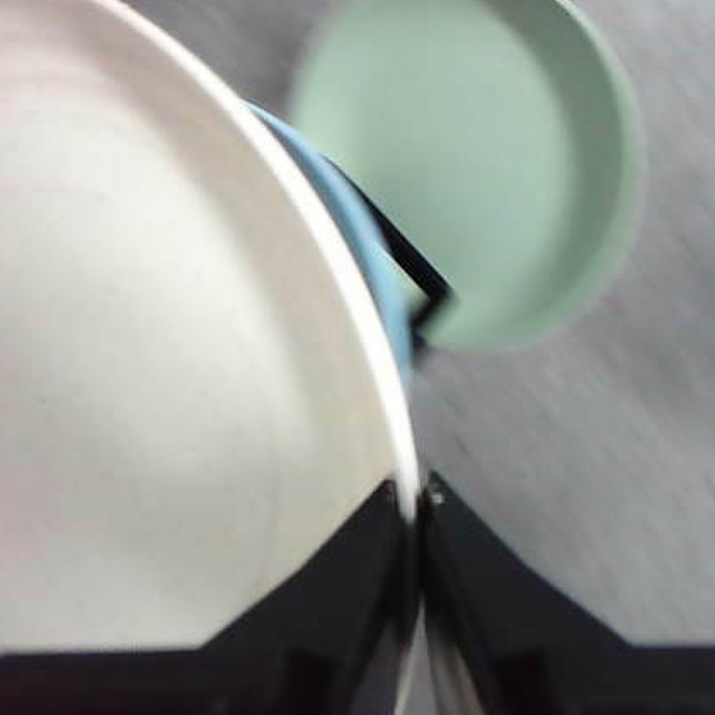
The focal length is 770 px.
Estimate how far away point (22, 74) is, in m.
0.149
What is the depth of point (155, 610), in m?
0.166
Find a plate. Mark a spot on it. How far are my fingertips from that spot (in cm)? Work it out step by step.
Where the fingertips would meet: pixel (412, 499), depth ~ 13.3 cm
Plate: pixel (458, 87), depth ~ 39.9 cm
Forward = object depth - fingertip depth = 39.9 - 13.3 = 26.6 cm
Right of the fingertips ~ 2.4 cm
Down from the fingertips ~ -15.9 cm
Straight-line distance = sqrt(forward**2 + right**2 + down**2) = sqrt(26.6**2 + 2.4**2 + (-15.9)**2) = 31.1 cm
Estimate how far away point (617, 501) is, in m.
0.465
